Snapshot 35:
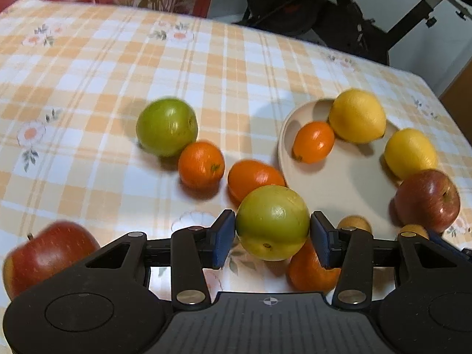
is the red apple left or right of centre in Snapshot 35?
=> Right
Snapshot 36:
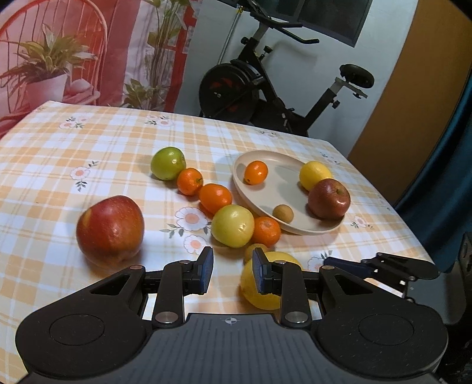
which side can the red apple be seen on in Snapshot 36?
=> Left
